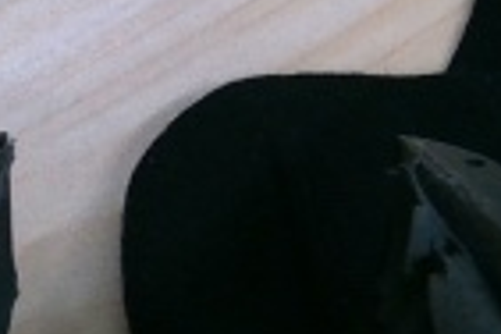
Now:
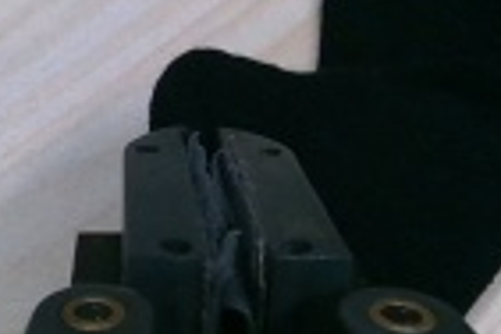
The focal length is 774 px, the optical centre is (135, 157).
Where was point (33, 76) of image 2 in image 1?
[110, 15]
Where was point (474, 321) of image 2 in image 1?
out of view
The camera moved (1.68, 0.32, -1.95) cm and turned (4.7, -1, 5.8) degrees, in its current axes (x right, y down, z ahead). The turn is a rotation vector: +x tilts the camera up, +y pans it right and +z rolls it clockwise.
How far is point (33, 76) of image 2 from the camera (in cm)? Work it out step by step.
Match in image 1: (110, 15)
Lens distortion: small
Without the rotation = (110, 15) rotated by (-4.7, 1, -5.8) degrees = (113, 82)
Disparity in x = 113 - 33 = 80 px
Pixels from centre = 113 - 135 = -22 px
Depth = (focal length * move right - pixels from centre * move ahead) / disparity = (774 * 1.68 - (-22) * (-1.95)) / 80 = (1300.32 - 42.9) / 80 = 1257.42 / 80 = 15.7 cm
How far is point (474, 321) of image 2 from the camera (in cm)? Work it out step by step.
Match in image 1: out of view, so can't triangulate
Estimated depth: about 14.5 cm
